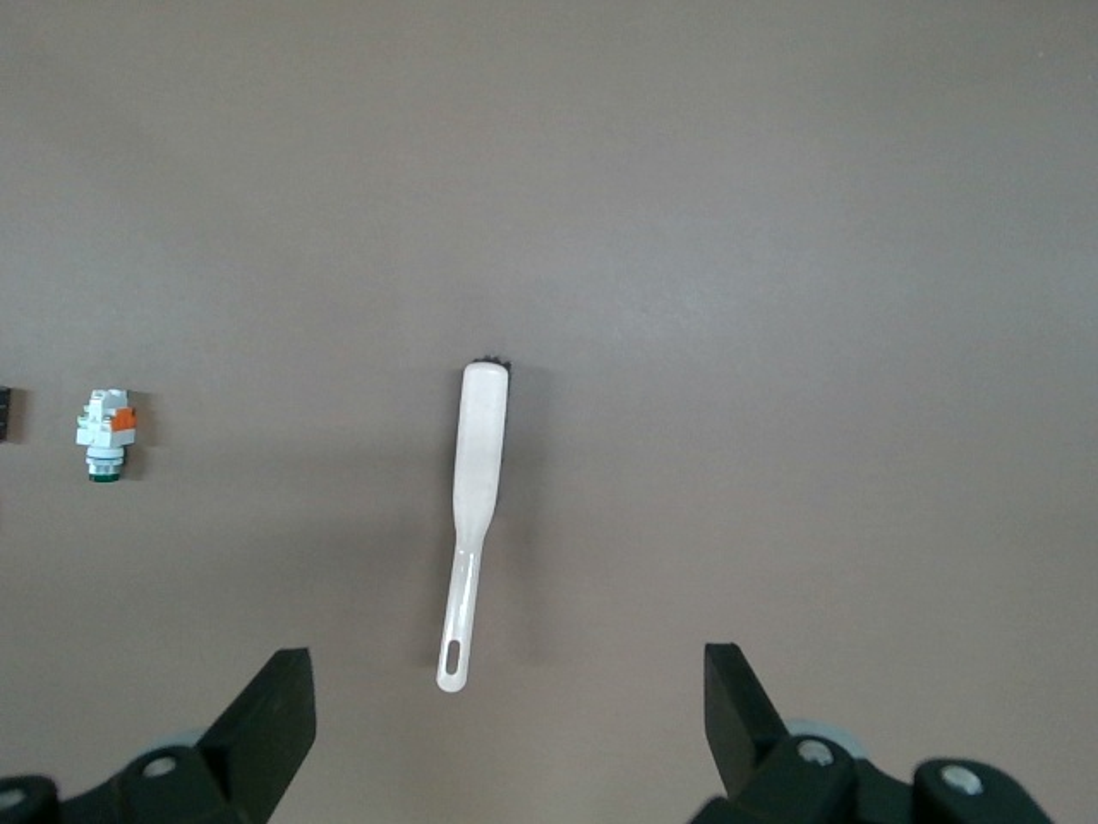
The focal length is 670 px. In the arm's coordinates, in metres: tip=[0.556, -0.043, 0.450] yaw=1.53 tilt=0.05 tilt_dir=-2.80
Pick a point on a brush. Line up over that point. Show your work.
Brush: at (476, 498)
Going straight down, the gripper lands at: (546, 446)
Gap right in the image ≈ -0.060 m
Gap up in the image ≈ -0.039 m
Image right, in the arm's axes = (cos(yaw), sin(yaw)) = (cos(1.53), sin(1.53)) = (0.041, 0.999)
Image up, in the arm's axes = (-sin(yaw), cos(yaw)) = (-0.999, 0.041)
Move = gap right × image right + gap up × image up = -0.060 × (0.041, 0.999) + (-0.039) × (-0.999, 0.041) = (0.037, -0.062) m
Goal = tip + move = (0.556, -0.043) + (0.037, -0.062) = (0.593, -0.105) m
Length of the move = √(0.037² + (-0.062)²) = 0.072 m
Lined up to begin with (within 0.02 m)? 0.072 ≥ 0.02, so no
